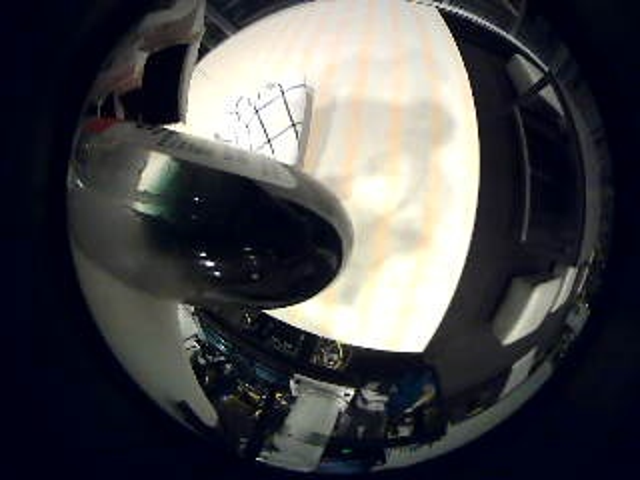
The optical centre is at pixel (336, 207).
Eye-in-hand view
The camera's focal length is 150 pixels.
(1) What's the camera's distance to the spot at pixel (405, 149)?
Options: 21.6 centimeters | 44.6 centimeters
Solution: 21.6 centimeters
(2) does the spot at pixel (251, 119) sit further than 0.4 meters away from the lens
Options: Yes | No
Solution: No
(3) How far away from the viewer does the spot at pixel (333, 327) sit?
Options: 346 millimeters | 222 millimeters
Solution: 222 millimeters
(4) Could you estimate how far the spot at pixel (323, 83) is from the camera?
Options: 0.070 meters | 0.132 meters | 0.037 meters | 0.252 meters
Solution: 0.252 meters
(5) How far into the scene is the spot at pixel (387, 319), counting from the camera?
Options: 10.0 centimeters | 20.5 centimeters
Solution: 20.5 centimeters
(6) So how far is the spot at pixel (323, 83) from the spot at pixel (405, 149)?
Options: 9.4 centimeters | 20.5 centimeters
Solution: 20.5 centimeters
